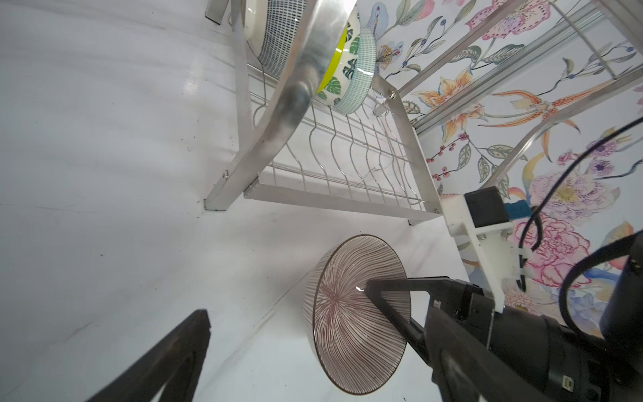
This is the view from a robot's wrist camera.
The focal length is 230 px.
### Is the maroon-striped bowl located at (x=334, y=313) at a distance of less than 0.3 m from the tips of the gripper fingers?
yes

